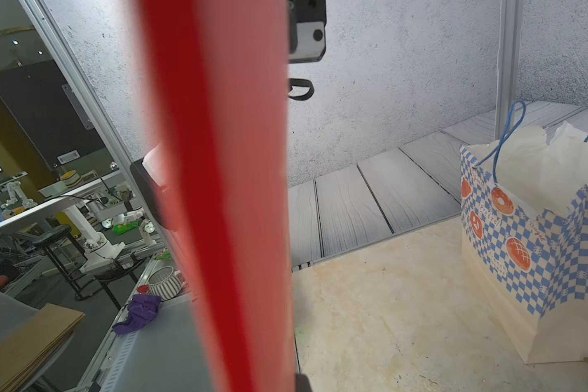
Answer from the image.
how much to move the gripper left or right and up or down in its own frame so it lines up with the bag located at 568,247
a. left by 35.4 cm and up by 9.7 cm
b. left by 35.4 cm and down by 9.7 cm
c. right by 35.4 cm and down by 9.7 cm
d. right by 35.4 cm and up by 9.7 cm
c
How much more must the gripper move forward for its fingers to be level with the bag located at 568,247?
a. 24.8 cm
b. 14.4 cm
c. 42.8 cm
a
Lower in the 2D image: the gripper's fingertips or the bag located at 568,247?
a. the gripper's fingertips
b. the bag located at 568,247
a
